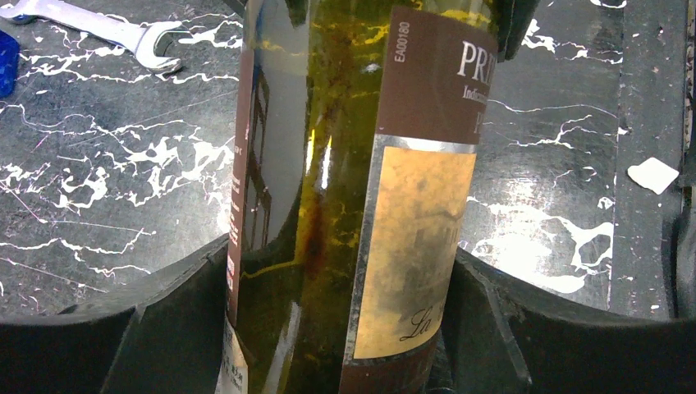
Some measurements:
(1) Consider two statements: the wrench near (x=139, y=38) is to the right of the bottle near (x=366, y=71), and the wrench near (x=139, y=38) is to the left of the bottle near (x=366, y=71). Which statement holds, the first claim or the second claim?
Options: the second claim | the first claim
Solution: the second claim
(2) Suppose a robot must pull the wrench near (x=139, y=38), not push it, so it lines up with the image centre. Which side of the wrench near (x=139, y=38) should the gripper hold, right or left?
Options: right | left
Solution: right
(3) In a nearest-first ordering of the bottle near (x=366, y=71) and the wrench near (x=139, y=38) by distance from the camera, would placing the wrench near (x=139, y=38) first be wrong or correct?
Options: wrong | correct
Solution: wrong
